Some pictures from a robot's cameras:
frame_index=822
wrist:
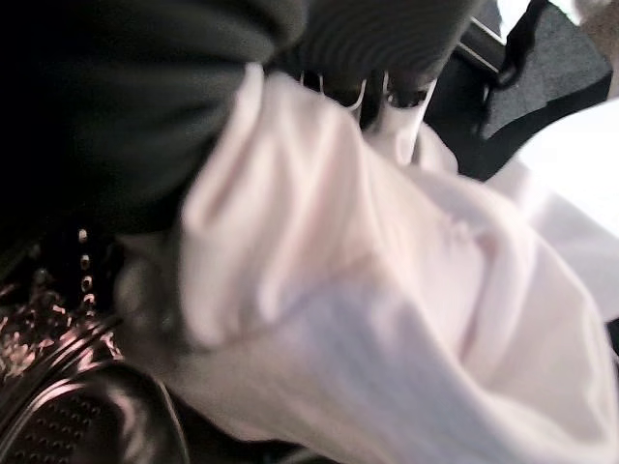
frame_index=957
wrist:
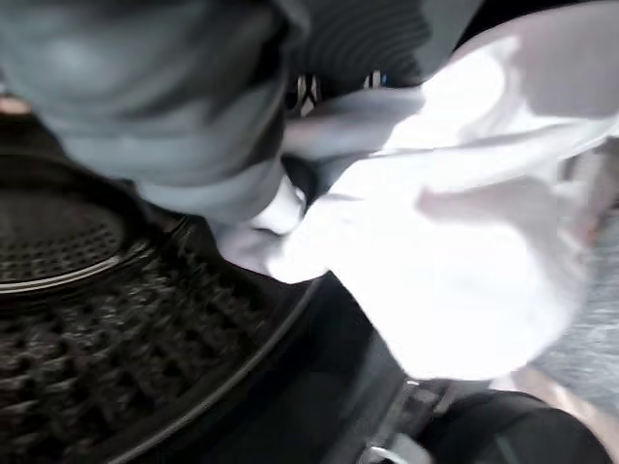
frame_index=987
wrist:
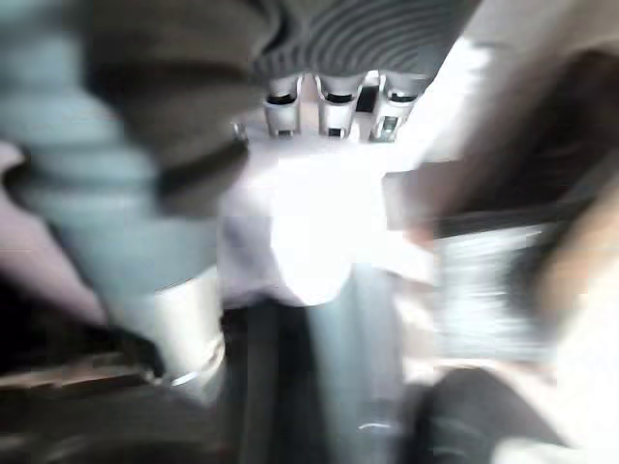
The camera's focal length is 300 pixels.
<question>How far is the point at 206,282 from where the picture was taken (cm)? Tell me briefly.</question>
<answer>7.5 cm from the camera.</answer>
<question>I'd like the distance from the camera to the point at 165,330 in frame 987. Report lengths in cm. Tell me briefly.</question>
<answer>About 7.3 cm.</answer>
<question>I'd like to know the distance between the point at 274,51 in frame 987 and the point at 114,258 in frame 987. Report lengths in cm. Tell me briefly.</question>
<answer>Looks like 5.5 cm.</answer>
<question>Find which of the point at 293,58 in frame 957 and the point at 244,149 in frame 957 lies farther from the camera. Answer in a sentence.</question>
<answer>The point at 293,58 in frame 957 is farther.</answer>
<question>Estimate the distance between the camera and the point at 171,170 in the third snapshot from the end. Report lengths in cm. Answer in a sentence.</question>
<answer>I'd estimate 6.8 cm.</answer>
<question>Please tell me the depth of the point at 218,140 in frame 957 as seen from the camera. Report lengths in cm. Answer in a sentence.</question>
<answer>I'd say 7.2 cm.</answer>
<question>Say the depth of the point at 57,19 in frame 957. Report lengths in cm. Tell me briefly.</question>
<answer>About 4.3 cm from the camera.</answer>
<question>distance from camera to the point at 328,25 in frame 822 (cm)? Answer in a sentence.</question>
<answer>The point at 328,25 in frame 822 sits about 6.2 cm away.</answer>
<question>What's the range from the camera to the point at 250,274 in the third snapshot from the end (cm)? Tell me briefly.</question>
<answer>About 7.3 cm from the camera.</answer>
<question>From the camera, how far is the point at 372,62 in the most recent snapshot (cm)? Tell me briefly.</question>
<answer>Maybe 7.4 cm.</answer>
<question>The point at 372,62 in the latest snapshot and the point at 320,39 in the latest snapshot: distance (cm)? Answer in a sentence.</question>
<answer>The distance is about 1.6 cm.</answer>
